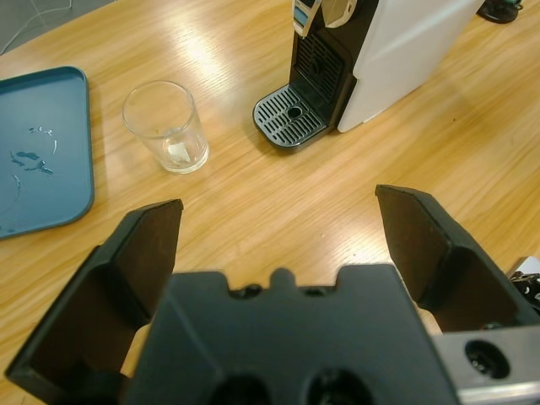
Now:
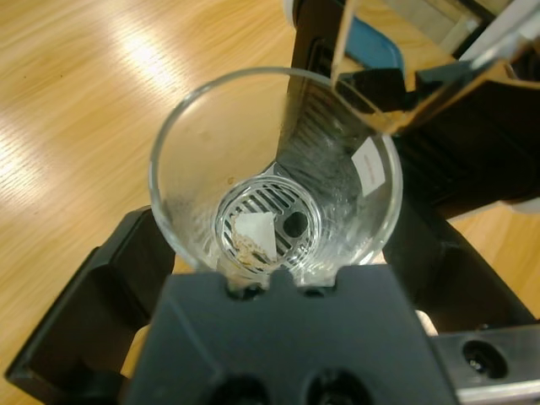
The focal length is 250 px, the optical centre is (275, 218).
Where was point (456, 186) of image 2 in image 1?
[340, 70]
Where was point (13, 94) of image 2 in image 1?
[162, 44]
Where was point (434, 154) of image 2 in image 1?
[333, 59]
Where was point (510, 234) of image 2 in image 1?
[416, 142]
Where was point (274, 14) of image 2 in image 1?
hidden
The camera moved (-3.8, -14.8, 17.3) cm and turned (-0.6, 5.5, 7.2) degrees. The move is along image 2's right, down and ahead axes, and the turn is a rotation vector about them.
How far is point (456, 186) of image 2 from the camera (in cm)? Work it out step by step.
In image 1: (340, 70)
Lens distortion: small
With the camera's turn undone = (340, 70) rotated by (0.6, -5.5, -7.2) degrees = (296, 63)
Disparity in x = 296 - 456 = -160 px
Pixels from centre = 296 - 275 = 21 px
Depth = (focal length × move right - pixels from centre × move ahead) / disparity = (250 × (-3.8) - 21 × 17.3) / (-160) = (-950 - 363.3) / (-160) = -1313.3 / (-160) = 8.2 cm
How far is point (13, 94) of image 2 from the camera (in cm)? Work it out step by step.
In image 1: (162, 44)
Lens distortion: too large to triangulate
Depth by eye ≈ 18.6 cm
